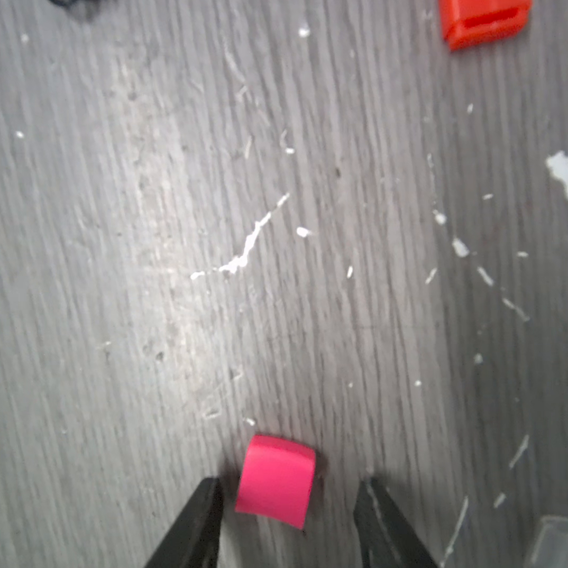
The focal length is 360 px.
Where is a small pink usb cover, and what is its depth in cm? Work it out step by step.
Location: (275, 481)
Endpoints: (242, 469), (312, 490)
Apparent size = sqrt((312 - 242)^2 + (490 - 469)^2) = 73 px
Real size: about 1.8 cm
Depth = focal length * real size / apparent size = 360 * 1.8 / 73 = 8.9 cm
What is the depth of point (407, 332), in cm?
8.9
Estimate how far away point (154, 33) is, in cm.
8.7
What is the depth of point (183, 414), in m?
0.096
